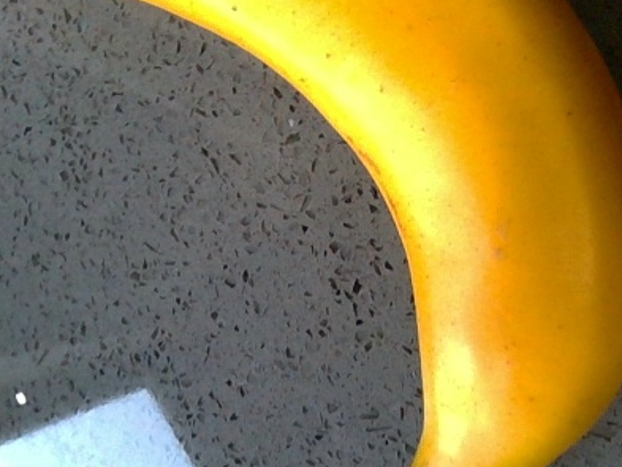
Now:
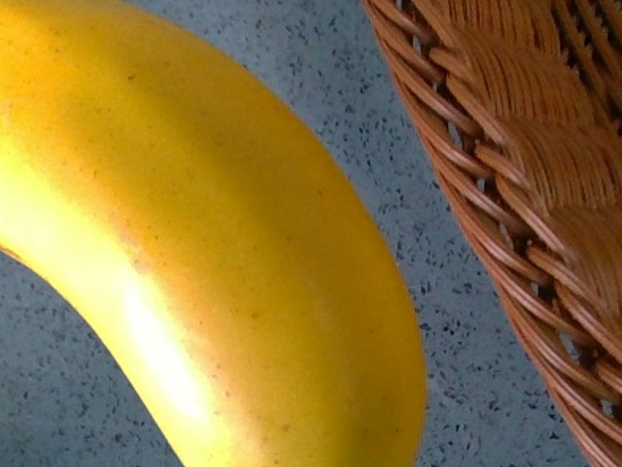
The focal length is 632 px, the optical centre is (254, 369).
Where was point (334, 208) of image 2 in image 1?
moved
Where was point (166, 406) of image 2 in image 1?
moved
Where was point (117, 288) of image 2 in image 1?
moved
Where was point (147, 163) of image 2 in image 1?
moved
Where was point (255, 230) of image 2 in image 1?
moved
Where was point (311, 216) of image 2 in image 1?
moved
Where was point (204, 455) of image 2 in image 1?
moved
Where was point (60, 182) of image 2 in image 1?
moved
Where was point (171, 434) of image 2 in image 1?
moved
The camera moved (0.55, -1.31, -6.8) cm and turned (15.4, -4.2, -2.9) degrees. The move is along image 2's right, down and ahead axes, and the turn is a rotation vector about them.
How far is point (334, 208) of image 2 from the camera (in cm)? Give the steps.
Match in image 1: it moved, so can't triangulate
Depth ≈ 6.9 cm
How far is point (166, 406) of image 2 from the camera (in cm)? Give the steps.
Match in image 1: it moved, so can't triangulate
Depth ≈ 7.2 cm
